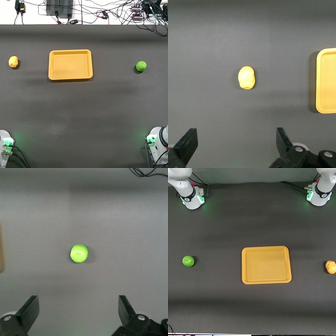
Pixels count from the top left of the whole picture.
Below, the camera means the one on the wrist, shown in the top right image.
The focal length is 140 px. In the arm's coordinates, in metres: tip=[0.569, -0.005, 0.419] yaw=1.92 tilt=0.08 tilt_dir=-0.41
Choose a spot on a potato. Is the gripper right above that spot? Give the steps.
Potato: at (246, 78)
Going straight down, the gripper lands at: (248, 87)
Error right in the image ≈ -0.006 m
Error up in the image ≈ 0.036 m
Image right, in the arm's axes = (cos(yaw), sin(yaw)) = (cos(1.92), sin(1.92)) = (-0.342, 0.940)
Image up, in the arm's axes = (-sin(yaw), cos(yaw)) = (-0.940, -0.342)
Move = error right × image right + error up × image up = -0.006 × (-0.342, 0.940) + 0.036 × (-0.940, -0.342) = (-0.032, -0.018) m
Target = tip + move = (0.569, -0.005) + (-0.032, -0.018) = (0.537, -0.023) m
Distance to move = √((-0.032)² + (-0.018)²) = 0.037 m
Lined up (within 0.02 m)? 0.037 ≥ 0.02, so no
